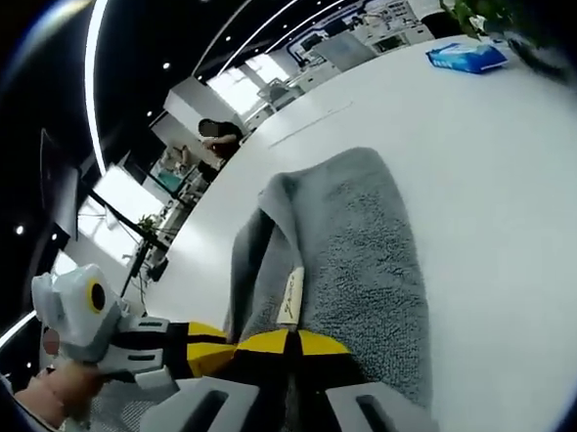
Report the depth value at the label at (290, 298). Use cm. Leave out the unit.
13
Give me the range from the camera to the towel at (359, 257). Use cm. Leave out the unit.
13
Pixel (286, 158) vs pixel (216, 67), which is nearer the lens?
pixel (286, 158)
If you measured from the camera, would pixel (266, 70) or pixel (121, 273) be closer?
pixel (121, 273)
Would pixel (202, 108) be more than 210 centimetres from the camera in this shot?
yes
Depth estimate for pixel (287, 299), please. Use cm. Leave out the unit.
13
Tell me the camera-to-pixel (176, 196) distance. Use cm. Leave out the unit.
174
